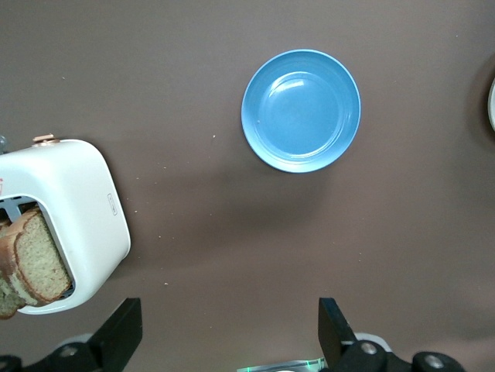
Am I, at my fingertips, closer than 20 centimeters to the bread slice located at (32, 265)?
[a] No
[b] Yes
[a]
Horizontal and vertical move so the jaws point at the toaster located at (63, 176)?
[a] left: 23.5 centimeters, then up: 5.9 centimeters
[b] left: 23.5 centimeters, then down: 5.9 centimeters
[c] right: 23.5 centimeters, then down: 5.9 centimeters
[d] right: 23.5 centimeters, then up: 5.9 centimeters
[a]
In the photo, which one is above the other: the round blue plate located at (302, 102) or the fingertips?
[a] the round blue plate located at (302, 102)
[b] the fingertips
[a]
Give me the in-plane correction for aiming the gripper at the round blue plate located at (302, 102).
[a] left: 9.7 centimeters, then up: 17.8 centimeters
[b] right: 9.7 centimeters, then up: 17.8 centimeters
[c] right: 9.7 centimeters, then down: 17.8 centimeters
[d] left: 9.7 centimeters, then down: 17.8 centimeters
[b]
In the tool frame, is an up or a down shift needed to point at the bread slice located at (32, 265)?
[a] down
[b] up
[a]
